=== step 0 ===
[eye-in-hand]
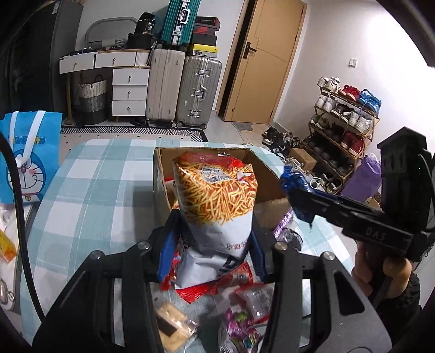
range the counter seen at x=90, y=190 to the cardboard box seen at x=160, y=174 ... 246 mm
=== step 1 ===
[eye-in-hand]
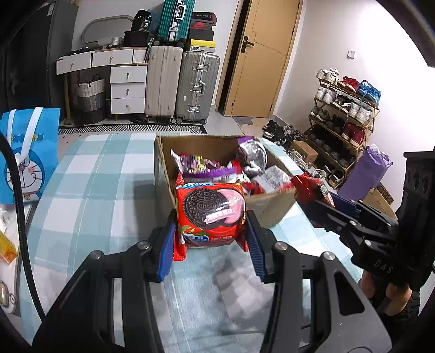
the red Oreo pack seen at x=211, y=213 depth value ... 109 mm
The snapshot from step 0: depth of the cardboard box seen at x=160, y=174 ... 276 mm
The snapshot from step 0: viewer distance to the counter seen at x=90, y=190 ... 349 mm
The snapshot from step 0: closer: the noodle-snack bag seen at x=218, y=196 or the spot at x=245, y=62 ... the noodle-snack bag seen at x=218, y=196
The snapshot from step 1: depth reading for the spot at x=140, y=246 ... 73 mm
